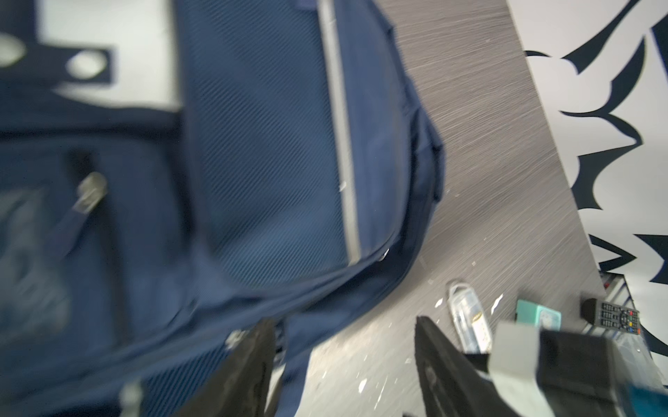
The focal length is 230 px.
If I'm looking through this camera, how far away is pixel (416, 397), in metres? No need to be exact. About 0.29 metres from the camera.
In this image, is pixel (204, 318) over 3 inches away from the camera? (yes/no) yes
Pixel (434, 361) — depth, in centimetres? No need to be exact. Pixel (434, 361) sits about 8 centimetres away.
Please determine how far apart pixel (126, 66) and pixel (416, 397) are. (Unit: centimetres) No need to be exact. roughly 41 centimetres
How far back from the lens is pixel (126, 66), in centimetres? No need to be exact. It's about 14 centimetres away.
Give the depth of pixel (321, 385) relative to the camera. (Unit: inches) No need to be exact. Depth: 10 inches.
